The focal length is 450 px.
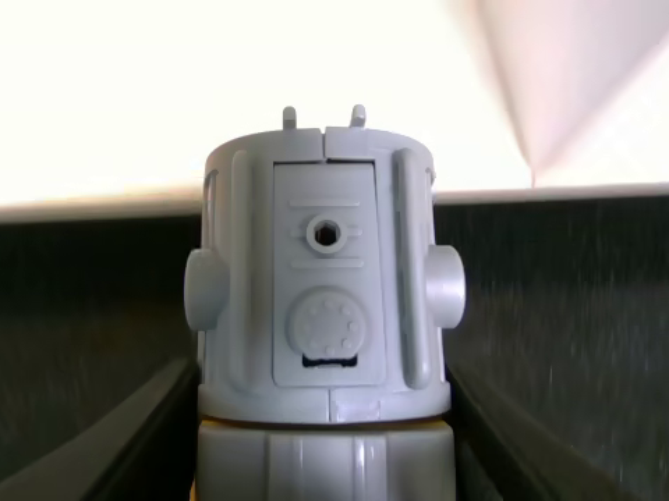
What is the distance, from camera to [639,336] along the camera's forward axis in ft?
0.913

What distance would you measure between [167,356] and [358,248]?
0.660 ft

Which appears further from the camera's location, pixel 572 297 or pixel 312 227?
pixel 572 297

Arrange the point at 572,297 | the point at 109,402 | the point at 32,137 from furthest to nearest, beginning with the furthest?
the point at 572,297 → the point at 109,402 → the point at 32,137

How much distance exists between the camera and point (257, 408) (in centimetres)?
7.2

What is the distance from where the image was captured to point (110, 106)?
7.76 inches

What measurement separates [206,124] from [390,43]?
0.331 ft

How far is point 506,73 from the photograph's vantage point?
219 millimetres

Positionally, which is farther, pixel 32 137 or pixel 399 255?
pixel 32 137

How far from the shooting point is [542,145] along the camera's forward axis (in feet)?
0.642

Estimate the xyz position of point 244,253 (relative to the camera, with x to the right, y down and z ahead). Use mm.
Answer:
(-16, 1, 77)

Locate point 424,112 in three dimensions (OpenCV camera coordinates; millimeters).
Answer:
(41, -64, 212)

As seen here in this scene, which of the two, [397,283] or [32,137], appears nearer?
[397,283]

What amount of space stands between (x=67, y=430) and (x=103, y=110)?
6.46 inches

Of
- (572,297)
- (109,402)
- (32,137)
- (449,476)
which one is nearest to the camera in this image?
(449,476)

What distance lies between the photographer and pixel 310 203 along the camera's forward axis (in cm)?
7.8

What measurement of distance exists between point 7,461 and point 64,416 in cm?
3.3

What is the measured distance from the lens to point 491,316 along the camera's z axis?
274 millimetres

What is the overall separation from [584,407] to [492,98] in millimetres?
173

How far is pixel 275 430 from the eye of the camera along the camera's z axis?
0.239ft

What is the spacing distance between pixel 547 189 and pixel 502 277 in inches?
3.74

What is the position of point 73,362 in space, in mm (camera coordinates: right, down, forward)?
(-145, 62, 237)

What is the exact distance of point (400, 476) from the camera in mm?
74
